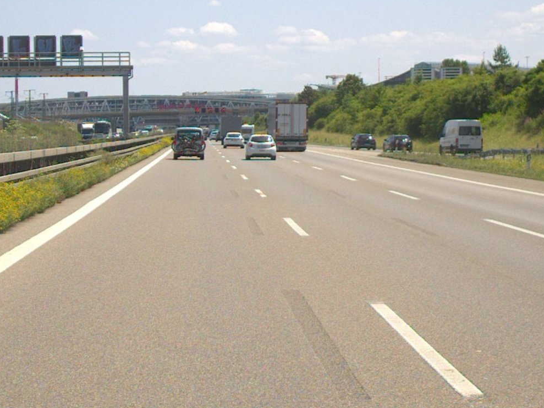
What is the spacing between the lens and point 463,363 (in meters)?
12.6

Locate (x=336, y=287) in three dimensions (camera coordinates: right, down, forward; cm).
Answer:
(63, 82, 1870)

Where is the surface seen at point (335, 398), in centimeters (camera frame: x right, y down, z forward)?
(37, 113, 1103)

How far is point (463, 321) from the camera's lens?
15.4m

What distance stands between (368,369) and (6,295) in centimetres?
597

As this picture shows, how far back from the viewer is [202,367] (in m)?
12.3

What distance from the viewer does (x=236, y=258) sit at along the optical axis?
74.9 ft

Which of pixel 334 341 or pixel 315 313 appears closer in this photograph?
pixel 334 341

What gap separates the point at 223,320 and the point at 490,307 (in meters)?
2.71

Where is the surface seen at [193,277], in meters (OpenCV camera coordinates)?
(-0.82, 0.77, 19.91)

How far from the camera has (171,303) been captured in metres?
16.8

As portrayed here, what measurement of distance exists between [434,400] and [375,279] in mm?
8905

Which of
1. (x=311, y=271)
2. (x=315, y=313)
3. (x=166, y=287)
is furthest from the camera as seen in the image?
(x=311, y=271)

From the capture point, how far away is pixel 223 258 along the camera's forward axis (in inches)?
899

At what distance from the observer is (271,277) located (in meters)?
19.8

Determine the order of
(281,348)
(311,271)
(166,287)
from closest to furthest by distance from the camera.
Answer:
1. (281,348)
2. (166,287)
3. (311,271)

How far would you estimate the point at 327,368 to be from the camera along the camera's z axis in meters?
12.4

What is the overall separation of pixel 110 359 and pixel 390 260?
406 inches

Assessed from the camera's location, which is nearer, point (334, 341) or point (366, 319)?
point (334, 341)

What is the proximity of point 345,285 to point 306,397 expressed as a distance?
8.16m

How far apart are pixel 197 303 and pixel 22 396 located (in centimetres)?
602

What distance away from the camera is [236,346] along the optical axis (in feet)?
44.4

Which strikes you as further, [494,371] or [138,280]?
[138,280]
